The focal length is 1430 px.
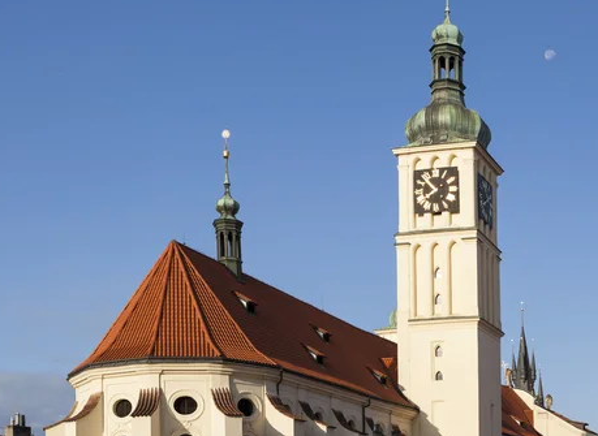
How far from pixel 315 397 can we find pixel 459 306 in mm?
13348

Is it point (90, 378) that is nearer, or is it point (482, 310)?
point (90, 378)

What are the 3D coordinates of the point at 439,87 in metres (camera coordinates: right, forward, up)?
(7.36, 74.77, 6.82)

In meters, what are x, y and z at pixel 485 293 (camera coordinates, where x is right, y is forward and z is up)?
(9.58, 73.55, -3.89)

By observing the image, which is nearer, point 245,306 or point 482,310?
point 245,306

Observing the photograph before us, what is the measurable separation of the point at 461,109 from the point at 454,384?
555 inches

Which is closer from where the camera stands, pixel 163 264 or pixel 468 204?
pixel 163 264

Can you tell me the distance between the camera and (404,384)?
73.0m

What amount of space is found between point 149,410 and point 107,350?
12.3ft

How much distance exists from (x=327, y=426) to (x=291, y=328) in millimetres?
7379

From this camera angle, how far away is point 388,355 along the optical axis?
7847 centimetres

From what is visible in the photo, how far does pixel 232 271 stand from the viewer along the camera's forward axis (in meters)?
64.7

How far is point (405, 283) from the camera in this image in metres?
73.2

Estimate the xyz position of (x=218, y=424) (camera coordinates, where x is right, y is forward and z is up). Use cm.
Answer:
(-303, 5365, -778)

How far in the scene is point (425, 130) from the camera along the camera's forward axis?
73.5 m

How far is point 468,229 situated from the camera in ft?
236

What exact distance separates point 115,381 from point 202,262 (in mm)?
7928

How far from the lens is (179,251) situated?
195 feet

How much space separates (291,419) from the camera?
55.2m

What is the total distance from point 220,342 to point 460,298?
19.5m

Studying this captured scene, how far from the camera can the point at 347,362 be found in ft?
227
